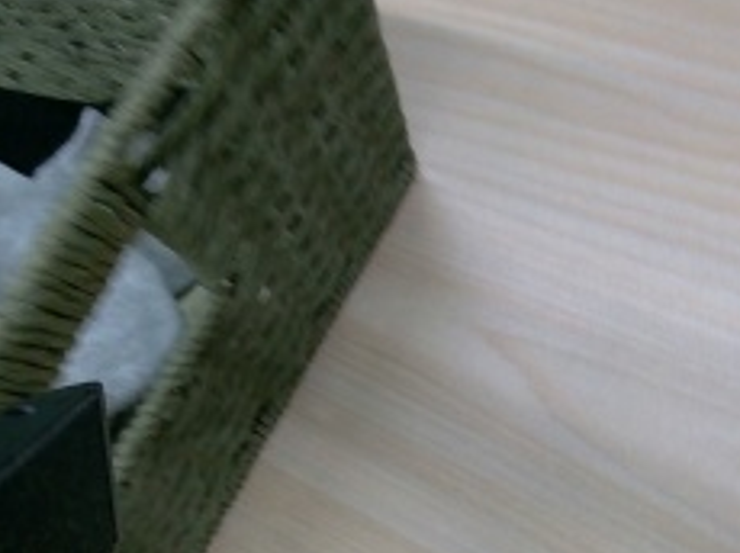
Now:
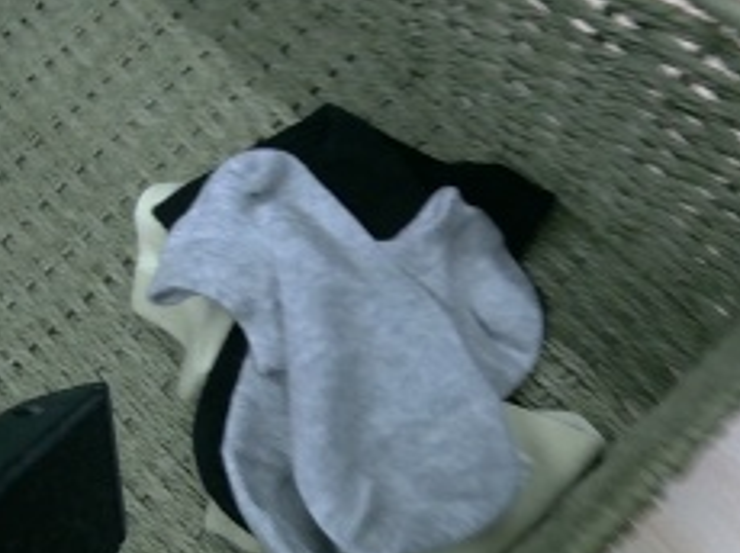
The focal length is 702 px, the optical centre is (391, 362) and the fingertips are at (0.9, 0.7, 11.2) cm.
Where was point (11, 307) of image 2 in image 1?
out of view
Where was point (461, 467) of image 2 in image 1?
[120, 335]
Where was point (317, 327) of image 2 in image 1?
out of view
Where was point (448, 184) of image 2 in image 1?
[92, 108]
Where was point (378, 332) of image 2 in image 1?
[14, 243]
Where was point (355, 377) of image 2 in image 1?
out of view
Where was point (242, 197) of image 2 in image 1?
out of view
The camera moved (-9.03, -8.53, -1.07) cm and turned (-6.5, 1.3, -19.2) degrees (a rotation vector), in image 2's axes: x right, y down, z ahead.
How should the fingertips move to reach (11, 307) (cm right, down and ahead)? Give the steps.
In image 1: out of view, so can't triangulate
Depth ≈ 27.9 cm
Right of the camera = (x - centre x) * depth / focal length = (11 - 391) * 27.9 / 702 = -15.1 cm
Down from the camera = (y - centre y) * depth / focal length = (307 - 362) * 27.9 / 702 = -2.2 cm
From the fingertips = (right, down, depth) - fingertips = (-15.1, -2.2, 27.9) - (0.9, 0.7, 11.2) = (-16.0, -2.9, 16.7) cm
If I closed now, would that point be between the fingertips? no
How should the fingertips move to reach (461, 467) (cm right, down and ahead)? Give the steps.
In image 1: (120, 335)
Lens distortion: small
With the camera's turn undone = (120, 335) rotated by (6.5, -1.3, 19.2) degrees = (135, 162)
Parallax in x = 135 - 461 = -326 px
Pixels from centre = 135 - 391 = -256 px
Depth = (focal length * move right - pixels from centre * move ahead) / parallax = (702 * (-9.03) - (-256) * (-1.07)) / (-326) = (-6339.06 - 273.92) / (-326) = -6612.98 / (-326) = 20.3 cm
Right of the camera = (x - centre x) * depth / focal length = (461 - 391) * 20.3 / 702 = 2.0 cm
Down from the camera = (y - centre y) * depth / focal length = (467 - 362) * 20.3 / 702 = 3.0 cm
From the fingertips = (right, down, depth) - fingertips = (2.0, 3.0, 20.3) - (0.9, 0.7, 11.2) = (1.1, 2.3, 9.1) cm
If I closed now, would that point be between the fingertips? no
